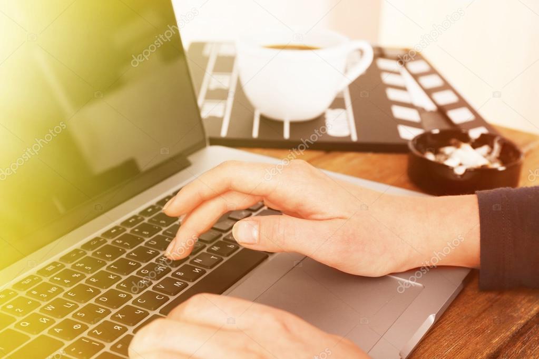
Of the black ashtray seen at (471, 176) and the black clapperboard seen at (349, 113), the shallower in depth is the black ashtray.
Of the spot at (314, 306) and the white coffee cup seen at (297, 71), the shallower in depth is the spot at (314, 306).
The Euclidean distance from the black clapperboard seen at (349, 113) to the white coffee cup seen at (297, 71) measures 0.088 m.
distance from the spot at (463, 220) to the black ashtray seen at (471, 176) is roughly 0.058 m
The spot at (285, 171) appears at a camera distance of 0.514 m.
The camera is separated from the spot at (64, 35) by 0.516 m.
Seen from the camera, the spot at (463, 220) lies at a depth of 0.524 m.
The actual distance between the spot at (64, 35) and the spot at (314, 306) is close to 0.254 m.
